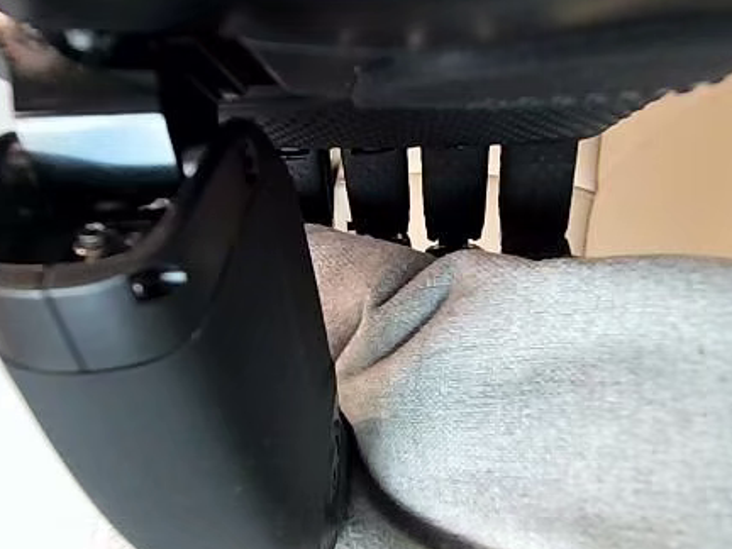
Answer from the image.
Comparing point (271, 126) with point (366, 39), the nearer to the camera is point (366, 39).
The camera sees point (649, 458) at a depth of 75 mm.
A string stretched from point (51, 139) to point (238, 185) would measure 20 mm.
